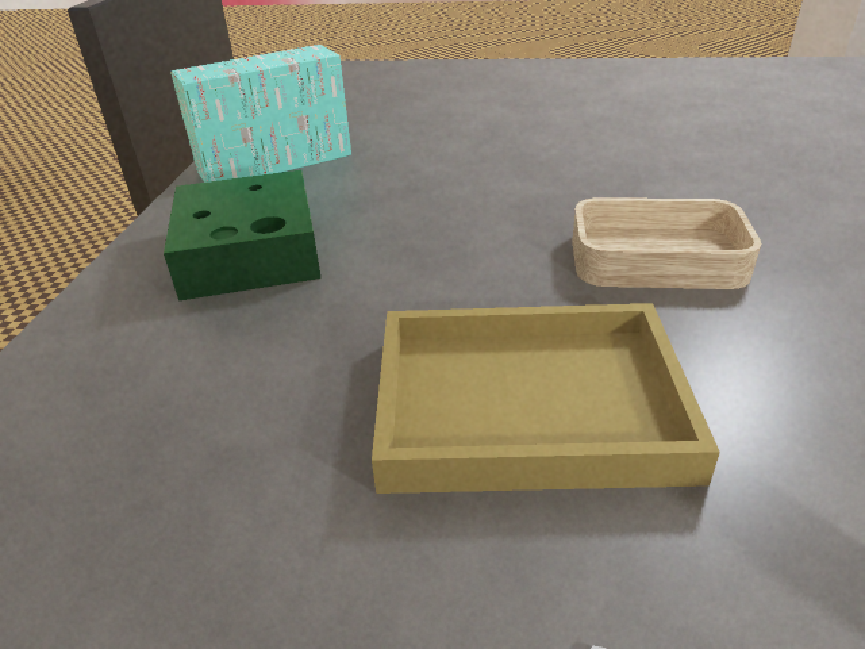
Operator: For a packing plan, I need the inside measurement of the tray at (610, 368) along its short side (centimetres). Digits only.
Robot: 12
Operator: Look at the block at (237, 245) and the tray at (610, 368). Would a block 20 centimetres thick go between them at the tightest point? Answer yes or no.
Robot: no
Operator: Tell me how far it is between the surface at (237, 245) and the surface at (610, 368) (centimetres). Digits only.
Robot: 30
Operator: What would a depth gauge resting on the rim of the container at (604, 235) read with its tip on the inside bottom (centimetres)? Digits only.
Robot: 3
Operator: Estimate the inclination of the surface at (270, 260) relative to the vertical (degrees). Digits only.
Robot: 0
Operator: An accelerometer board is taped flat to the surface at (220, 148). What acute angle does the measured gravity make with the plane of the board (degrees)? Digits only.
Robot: 0
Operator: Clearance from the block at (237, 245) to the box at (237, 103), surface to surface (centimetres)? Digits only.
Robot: 8
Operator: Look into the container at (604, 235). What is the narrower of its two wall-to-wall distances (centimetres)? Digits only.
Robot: 8
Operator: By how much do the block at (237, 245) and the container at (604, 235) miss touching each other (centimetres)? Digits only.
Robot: 21
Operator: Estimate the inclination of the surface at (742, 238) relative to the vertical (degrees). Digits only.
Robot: 1
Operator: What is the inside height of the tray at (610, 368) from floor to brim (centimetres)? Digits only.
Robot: 2
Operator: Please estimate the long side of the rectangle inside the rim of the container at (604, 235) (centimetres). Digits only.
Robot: 13
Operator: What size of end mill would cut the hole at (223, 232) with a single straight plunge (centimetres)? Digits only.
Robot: 2
